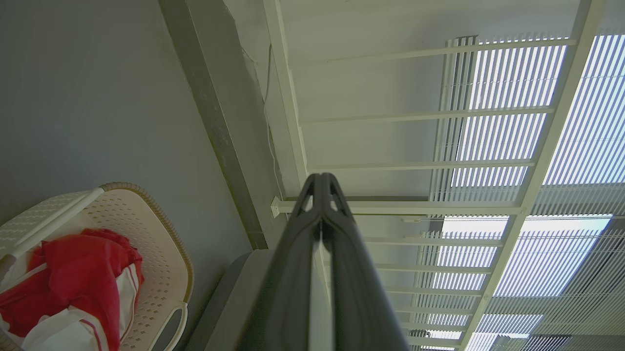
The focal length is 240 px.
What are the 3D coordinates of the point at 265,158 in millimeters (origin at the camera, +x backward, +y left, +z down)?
(-1000, 192, -40)

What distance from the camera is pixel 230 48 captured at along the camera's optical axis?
2.474 feet

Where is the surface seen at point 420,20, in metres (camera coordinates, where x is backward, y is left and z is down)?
(-0.773, -0.357, -0.486)

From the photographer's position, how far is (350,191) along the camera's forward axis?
3.786 feet

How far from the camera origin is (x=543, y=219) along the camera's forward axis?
106.9cm

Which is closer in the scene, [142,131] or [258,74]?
[142,131]

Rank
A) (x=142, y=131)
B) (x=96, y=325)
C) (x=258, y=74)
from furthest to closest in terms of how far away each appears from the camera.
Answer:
(x=258, y=74)
(x=142, y=131)
(x=96, y=325)

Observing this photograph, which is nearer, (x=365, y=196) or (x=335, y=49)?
(x=335, y=49)

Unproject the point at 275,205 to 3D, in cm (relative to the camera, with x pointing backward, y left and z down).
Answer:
(-105.4, 15.9, 16.7)

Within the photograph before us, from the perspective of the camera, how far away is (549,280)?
121.9cm

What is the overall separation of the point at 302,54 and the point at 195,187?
0.606 meters

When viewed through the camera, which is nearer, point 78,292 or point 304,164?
point 78,292

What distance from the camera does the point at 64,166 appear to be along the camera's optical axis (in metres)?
0.371

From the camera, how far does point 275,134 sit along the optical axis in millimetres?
1097

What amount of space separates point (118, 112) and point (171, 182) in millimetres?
200

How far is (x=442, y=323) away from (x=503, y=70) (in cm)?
135.0

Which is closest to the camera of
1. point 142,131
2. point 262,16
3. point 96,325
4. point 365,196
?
point 96,325

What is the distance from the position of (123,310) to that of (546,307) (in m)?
2.024

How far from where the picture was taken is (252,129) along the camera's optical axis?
887mm

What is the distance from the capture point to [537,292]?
1.271 m

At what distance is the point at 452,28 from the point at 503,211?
69.7 cm

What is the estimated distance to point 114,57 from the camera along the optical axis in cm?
45.5

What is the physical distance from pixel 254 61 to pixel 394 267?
1.162 meters
